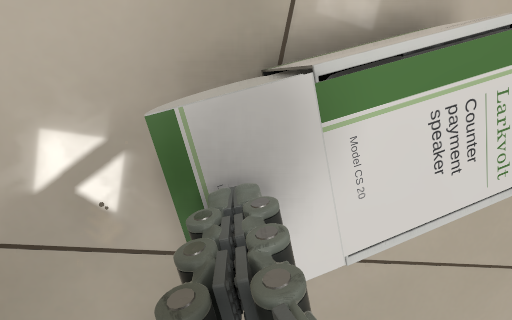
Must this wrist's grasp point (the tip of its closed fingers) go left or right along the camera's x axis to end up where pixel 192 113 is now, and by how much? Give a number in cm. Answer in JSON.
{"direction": "left", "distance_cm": 2.2}

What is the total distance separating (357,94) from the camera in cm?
17.9

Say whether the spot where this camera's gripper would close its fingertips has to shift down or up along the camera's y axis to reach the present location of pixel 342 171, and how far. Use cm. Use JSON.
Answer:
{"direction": "up", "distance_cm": 2.2}

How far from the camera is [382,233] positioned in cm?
20.7

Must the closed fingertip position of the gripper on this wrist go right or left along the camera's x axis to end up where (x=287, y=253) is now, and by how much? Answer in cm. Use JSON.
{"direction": "right", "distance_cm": 1.8}

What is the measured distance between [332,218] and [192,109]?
0.335 ft

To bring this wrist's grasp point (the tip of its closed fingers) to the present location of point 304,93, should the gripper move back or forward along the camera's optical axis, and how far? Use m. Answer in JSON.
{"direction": "forward", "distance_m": 0.023}

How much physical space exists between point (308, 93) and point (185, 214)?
0.292ft

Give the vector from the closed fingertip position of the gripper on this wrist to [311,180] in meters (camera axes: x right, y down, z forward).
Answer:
(0.039, -0.017, 0.036)

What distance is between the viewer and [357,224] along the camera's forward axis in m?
0.199

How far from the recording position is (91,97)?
220mm

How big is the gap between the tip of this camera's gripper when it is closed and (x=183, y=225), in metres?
0.037

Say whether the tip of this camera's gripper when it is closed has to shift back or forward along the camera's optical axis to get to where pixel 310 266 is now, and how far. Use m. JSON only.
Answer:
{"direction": "forward", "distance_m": 0.050}

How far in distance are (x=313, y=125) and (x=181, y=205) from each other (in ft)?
0.265

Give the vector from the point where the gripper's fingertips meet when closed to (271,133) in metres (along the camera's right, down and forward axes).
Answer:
(0.016, -0.042, 0.023)

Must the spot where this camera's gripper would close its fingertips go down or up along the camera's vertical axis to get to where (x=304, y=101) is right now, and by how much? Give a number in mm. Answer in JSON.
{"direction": "up", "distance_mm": 59}

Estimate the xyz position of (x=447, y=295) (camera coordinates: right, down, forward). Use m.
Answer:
(0.218, 0.154, 0.372)

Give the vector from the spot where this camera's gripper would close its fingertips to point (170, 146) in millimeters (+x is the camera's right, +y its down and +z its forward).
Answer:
(-33, -35, 11)

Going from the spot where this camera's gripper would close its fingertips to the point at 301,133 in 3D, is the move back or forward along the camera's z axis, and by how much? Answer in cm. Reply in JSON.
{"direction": "forward", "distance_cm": 2.8}

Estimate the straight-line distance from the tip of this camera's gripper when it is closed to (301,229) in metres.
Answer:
0.055
